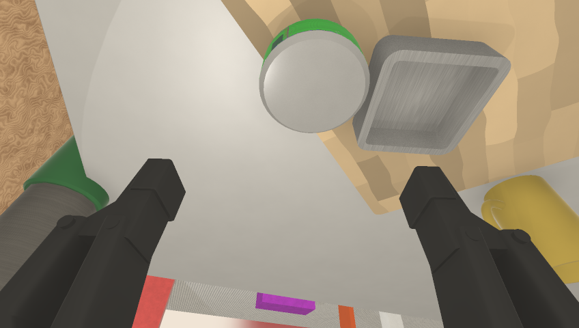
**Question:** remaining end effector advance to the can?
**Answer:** About 100mm, forward only.

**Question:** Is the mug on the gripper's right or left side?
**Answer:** Right, judging by the image.

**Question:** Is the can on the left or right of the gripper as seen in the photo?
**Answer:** I'm going with right.

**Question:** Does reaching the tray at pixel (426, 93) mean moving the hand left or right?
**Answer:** The answer is right.

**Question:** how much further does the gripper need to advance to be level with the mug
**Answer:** It's 81mm.

